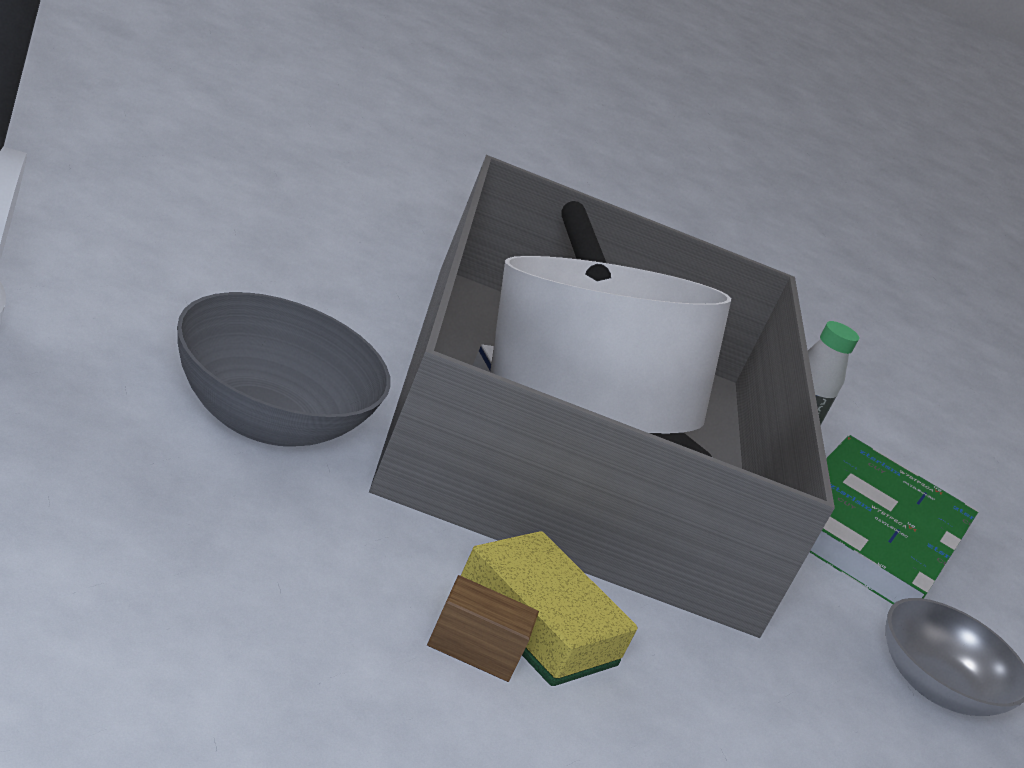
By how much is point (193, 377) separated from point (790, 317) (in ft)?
1.809

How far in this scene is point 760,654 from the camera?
1.143 meters

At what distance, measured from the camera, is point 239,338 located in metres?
1.194

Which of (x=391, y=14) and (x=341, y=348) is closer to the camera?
(x=341, y=348)

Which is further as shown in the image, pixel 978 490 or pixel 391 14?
pixel 391 14

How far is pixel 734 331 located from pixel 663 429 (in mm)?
357

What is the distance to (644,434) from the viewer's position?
3.588 feet

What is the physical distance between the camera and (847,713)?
1.121 m

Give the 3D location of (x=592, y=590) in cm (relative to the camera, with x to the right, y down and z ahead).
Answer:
(5.3, 13.7, 106.8)

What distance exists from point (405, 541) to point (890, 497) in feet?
1.588

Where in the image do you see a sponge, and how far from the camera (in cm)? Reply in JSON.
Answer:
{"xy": [562, 602], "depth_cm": 104.3}

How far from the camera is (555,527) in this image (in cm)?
113.3

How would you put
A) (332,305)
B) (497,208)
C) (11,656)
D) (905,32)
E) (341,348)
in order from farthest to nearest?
1. (905,32)
2. (497,208)
3. (332,305)
4. (341,348)
5. (11,656)

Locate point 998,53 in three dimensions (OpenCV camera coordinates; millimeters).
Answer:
(1029, -699, 3413)

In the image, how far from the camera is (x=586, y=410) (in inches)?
43.00

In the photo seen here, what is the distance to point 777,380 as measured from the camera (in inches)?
53.61

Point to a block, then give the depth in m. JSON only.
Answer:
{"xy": [483, 628], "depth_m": 0.997}

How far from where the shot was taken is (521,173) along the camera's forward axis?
1432 millimetres

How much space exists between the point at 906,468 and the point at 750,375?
161 mm
